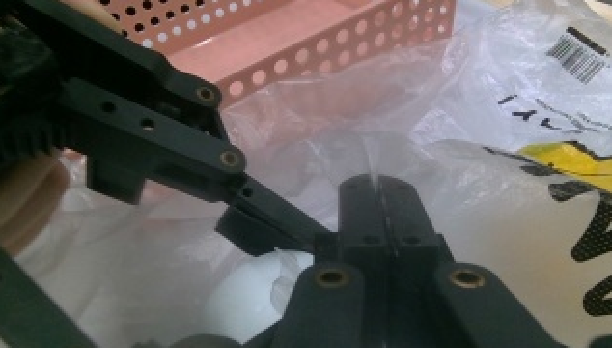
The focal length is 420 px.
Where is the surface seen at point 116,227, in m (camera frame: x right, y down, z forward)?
(-0.111, 0.031, 0.253)

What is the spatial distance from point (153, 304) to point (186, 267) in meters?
0.025

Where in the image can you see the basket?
[313, 20]

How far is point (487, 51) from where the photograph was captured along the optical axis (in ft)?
0.958

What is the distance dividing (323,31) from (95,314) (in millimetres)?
201

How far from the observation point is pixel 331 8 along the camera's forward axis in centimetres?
43.1

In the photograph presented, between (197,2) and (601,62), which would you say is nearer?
(601,62)

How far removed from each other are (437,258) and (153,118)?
0.084 m

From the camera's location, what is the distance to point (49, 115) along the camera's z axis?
0.113 metres

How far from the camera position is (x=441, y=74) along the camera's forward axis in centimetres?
28.7

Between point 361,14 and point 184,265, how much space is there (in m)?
0.181

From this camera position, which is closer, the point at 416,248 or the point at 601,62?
the point at 416,248

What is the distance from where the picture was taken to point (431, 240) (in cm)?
7.7

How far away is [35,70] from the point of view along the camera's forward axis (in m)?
0.108

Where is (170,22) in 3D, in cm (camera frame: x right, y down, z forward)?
(-12.3, -13.9, 39.8)

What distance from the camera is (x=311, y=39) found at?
0.248m

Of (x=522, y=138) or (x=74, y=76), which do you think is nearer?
(x=74, y=76)

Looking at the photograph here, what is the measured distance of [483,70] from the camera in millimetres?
286
